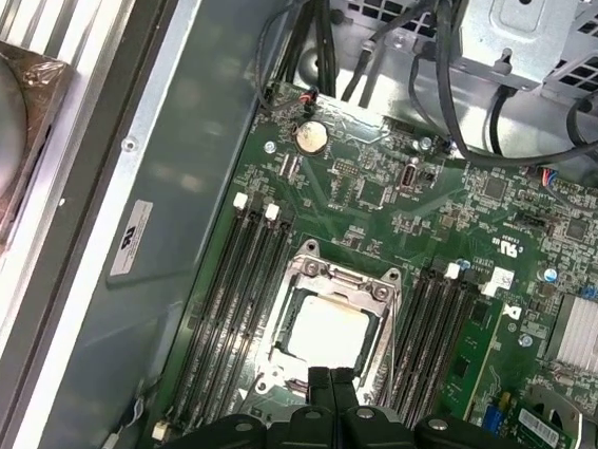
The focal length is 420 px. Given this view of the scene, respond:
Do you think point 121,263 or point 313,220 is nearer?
point 121,263

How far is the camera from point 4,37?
0.301 meters

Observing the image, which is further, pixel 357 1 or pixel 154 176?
pixel 357 1

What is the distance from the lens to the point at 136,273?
179 mm

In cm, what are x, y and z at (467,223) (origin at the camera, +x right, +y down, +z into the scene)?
(10.8, -0.1, 26.6)

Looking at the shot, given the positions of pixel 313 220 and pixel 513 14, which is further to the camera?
pixel 313 220

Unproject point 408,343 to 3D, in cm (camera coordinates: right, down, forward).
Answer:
(6.9, 7.5, 26.1)

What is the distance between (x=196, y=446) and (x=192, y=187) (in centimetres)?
13.7

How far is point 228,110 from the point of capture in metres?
0.224

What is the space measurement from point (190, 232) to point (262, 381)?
0.106m

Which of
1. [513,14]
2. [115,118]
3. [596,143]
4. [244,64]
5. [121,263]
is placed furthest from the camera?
[596,143]

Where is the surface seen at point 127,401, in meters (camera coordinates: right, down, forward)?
(-0.097, 0.100, 0.236)

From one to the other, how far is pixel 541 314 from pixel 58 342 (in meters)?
0.265

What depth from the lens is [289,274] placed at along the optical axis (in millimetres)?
266

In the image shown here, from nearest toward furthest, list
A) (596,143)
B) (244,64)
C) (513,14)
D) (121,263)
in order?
(121,263), (513,14), (244,64), (596,143)

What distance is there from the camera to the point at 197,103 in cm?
17.9

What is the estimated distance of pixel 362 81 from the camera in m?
0.288

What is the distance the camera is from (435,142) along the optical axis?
269mm

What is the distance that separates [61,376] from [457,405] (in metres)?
0.205

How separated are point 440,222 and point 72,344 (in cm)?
21.6

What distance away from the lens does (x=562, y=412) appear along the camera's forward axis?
20.6cm

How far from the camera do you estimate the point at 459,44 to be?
19.1cm

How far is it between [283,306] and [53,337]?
158mm
